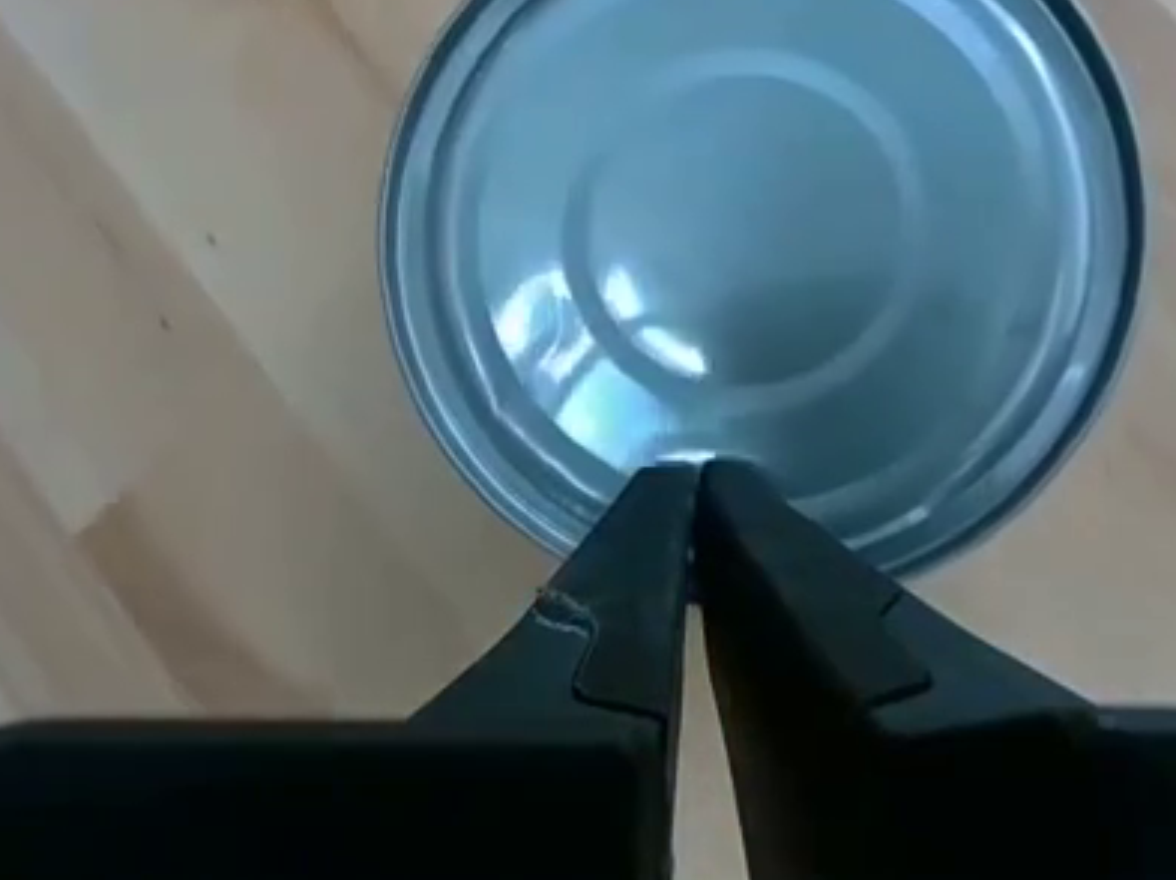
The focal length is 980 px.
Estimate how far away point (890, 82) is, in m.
0.123
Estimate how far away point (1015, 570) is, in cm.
13.8
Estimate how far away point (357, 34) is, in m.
0.154
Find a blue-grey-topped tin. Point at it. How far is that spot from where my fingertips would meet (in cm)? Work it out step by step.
Where the fingertips would meet: pixel (705, 520), depth ≈ 10.9 cm
Blue-grey-topped tin: pixel (761, 211), depth ≈ 12.6 cm
Forward = object depth - fingertip depth = 12.6 - 10.9 = 1.7 cm
Right of the fingertips ≈ 0.9 cm
Down from the fingertips ≈ -3.7 cm
Total distance = sqrt(forward^2 + right^2 + down^2) = sqrt(1.7^2 + 0.9^2 + (-3.7)^2) = 4.2 cm
